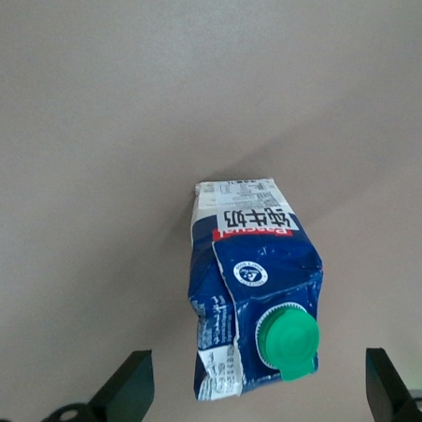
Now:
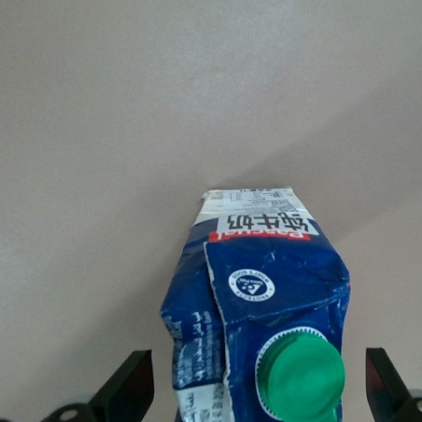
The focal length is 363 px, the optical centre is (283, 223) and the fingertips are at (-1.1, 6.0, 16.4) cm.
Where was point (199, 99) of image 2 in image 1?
[189, 102]
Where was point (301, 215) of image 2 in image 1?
[283, 209]
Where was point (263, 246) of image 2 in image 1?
[257, 242]
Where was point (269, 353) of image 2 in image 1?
[266, 323]
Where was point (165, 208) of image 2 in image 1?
[162, 199]
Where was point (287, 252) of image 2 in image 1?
[275, 246]
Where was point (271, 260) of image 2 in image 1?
[263, 253]
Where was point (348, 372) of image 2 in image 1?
[323, 334]
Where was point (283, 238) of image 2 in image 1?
[271, 234]
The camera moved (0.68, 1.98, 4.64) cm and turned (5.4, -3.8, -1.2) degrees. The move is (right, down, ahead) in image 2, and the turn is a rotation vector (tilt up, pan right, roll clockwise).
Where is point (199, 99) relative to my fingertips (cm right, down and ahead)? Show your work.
Same point in image 1: (189, 102)
Lens distortion: small
Corrected for the turn = (189, 102) rotated by (-5.4, 3.8, 1.2) degrees = (218, 139)
Parallax in y = 139 - 99 = 40 px
Pixels from centre = 139 - 223 = -84 px
Depth = (focal length * move down - pixels from centre * move ahead) / parallax = (363 * 1.98 - (-84) * 4.64) / 40 = (718.74 - (-389.76)) / 40 = 1108.5 / 40 = 27.7 cm
Right of the camera = (x - centre x) * depth / focal length = (199 - 283) * 27.7 / 363 = -6.4 cm
Down from the camera = (y - centre y) * depth / focal length = (99 - 223) * 27.7 / 363 = -9.5 cm
Offset = (right, down, depth) - fingertips = (-6.4, -9.5, 27.7) - (-1.1, 6.0, 16.4) = (-5.3, -15.5, 11.3) cm
Would closing now pinch that exact spot? no
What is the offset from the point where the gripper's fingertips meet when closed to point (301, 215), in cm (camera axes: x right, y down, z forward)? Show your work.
Same point in image 1: (283, 209)
Lens distortion: small
Corrected for the turn = (283, 209) rotated by (-5.4, 3.8, 1.2) degrees = (307, 244)
Parallax in y = 244 - 215 = 29 px
Pixels from centre = 244 - 223 = 21 px
Depth = (focal length * move down - pixels from centre * move ahead) / parallax = (363 * 1.98 - 21 * 4.64) / 29 = (718.74 - 97.44) / 29 = 621.3 / 29 = 21.4 cm
Right of the camera = (x - centre x) * depth / focal length = (301 - 283) * 21.4 / 363 = 1.1 cm
Down from the camera = (y - centre y) * depth / focal length = (215 - 223) * 21.4 / 363 = -0.5 cm
Offset = (right, down, depth) - fingertips = (1.1, -0.5, 21.4) - (-1.1, 6.0, 16.4) = (2.2, -6.5, 5.0) cm
Would closing now pinch that exact spot? no
